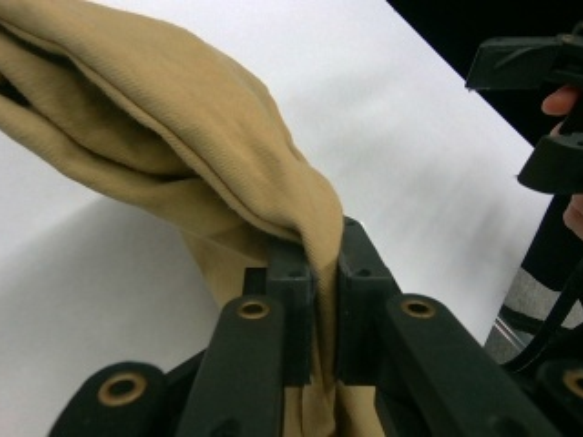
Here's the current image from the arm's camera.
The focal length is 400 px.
camera-to-spot at (x=26, y=212) distance = 18 centimetres.
camera-to-spot at (x=478, y=133) distance = 39 centimetres.
the spot at (x=19, y=39) depth from viewpoint = 8 centimetres.
the spot at (x=310, y=48) farther than the spot at (x=463, y=283) by = 5 centimetres.
